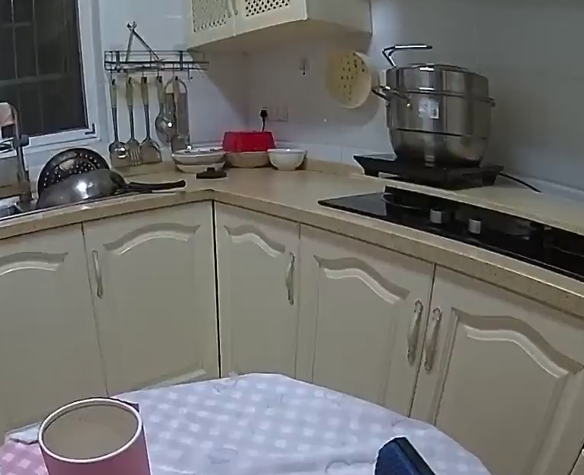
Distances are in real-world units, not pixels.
point (535, 351) / point (559, 344) distance = 2.0 inches
point (232, 423) / point (243, 343) distance = 40.8 inches
point (452, 463) / point (268, 14) distance = 57.4 inches
lens-to-point (535, 351) distance = 29.2 inches
depth of point (559, 344) = 27.7 inches
point (169, 133) depth = 75.4 inches
measured depth of point (268, 14) = 58.2 inches
